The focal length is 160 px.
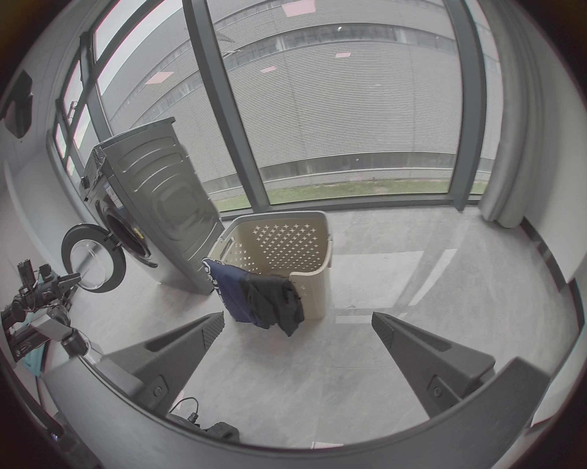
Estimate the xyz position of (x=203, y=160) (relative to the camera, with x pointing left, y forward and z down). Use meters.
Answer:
(0.688, 1.049, -0.564)

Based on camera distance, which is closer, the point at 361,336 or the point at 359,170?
the point at 361,336

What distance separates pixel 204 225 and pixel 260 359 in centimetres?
67.0

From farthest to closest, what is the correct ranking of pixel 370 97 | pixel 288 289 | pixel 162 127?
pixel 370 97 → pixel 162 127 → pixel 288 289

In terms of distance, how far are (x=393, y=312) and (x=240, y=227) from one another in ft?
2.295

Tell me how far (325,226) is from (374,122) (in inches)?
30.10

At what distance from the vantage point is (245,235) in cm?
63.6

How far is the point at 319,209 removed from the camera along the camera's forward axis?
1123 millimetres

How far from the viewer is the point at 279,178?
43.20 inches

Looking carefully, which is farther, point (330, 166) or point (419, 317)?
point (330, 166)

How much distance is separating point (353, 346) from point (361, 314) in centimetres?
13.0

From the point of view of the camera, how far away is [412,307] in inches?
20.16

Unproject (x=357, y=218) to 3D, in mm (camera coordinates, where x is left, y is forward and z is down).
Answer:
(-423, 1002, -107)

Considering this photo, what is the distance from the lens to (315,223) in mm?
544

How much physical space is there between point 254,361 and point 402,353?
2.110 feet

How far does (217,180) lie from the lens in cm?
117.3

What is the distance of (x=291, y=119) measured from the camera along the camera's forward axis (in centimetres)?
81.3

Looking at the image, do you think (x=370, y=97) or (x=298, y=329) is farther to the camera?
(x=370, y=97)

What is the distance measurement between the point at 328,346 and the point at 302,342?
0.327 feet

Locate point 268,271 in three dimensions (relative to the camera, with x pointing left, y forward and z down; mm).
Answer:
(130, 793, 190)

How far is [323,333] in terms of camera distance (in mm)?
537

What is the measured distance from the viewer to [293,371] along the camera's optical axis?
45.2cm

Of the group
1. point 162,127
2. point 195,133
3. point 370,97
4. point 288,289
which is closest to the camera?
point 288,289
